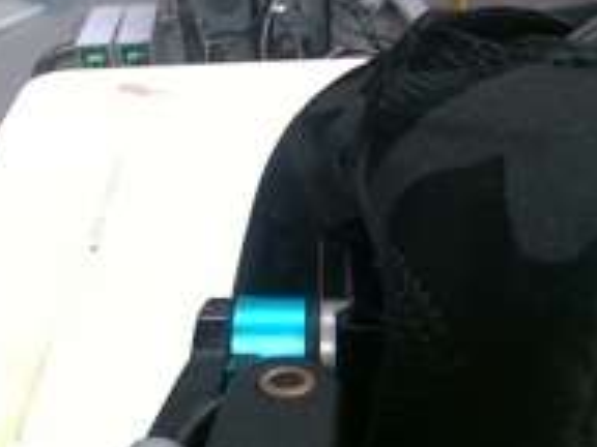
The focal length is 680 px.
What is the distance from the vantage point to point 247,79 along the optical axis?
0.42m

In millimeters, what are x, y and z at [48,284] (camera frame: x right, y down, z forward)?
(-117, 28, 316)

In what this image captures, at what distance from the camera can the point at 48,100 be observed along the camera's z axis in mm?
444

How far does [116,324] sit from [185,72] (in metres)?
0.21

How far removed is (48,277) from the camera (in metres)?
0.32

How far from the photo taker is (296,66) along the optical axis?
0.44m

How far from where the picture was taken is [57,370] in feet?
0.85

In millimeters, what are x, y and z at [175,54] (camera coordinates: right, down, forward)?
(-285, -396, 1590)

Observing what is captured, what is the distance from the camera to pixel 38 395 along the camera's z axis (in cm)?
25.2

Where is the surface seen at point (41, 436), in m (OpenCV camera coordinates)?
(-0.091, 0.076, 0.239)

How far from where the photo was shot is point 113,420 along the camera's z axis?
242 mm

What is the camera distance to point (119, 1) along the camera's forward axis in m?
2.10

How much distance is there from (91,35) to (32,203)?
1356 mm

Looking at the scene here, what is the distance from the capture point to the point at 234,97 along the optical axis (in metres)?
0.41
